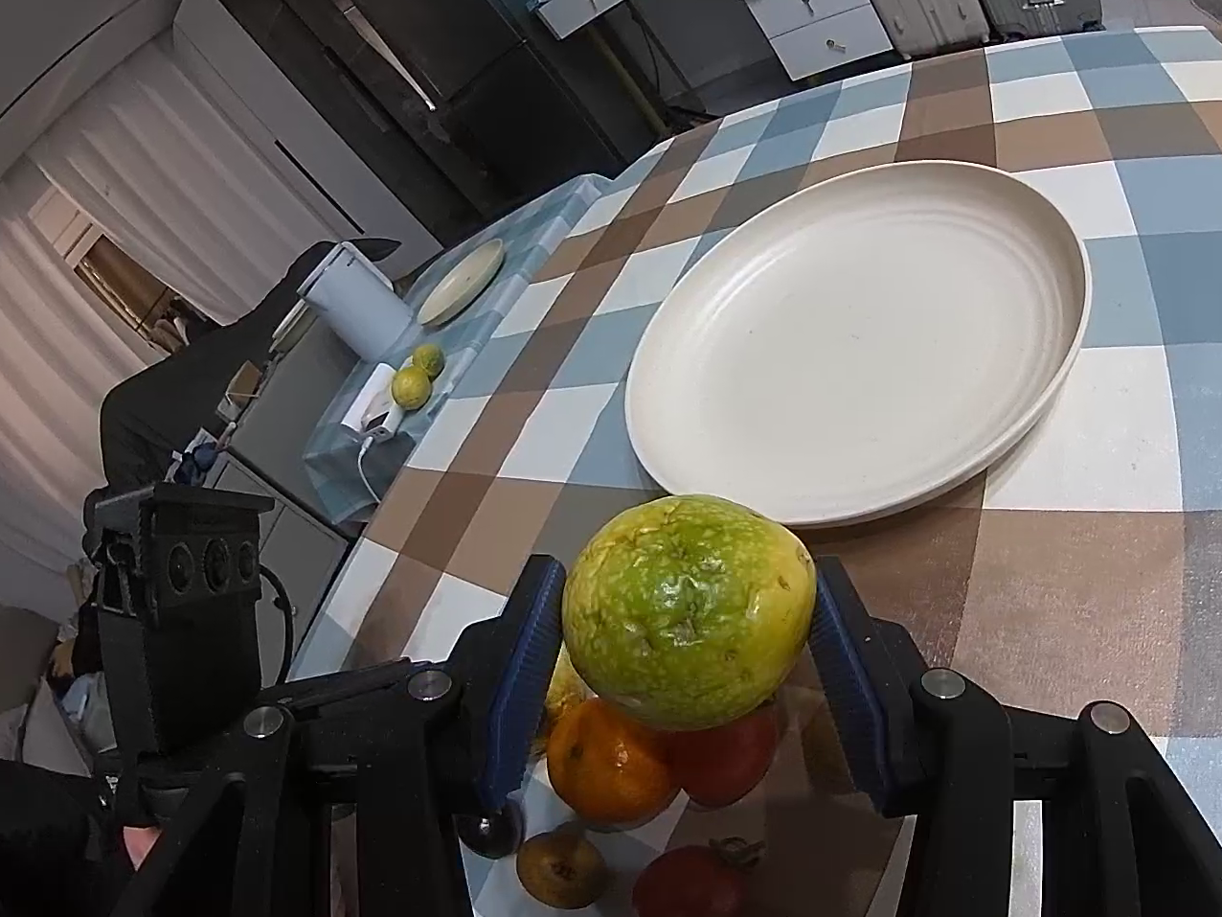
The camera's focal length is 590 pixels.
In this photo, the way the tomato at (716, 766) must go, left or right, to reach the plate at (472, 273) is left.
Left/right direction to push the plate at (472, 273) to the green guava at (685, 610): right.
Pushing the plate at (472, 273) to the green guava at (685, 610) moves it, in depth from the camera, closer
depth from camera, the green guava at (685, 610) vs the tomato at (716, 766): closer
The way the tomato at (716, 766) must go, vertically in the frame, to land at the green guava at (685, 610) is up.
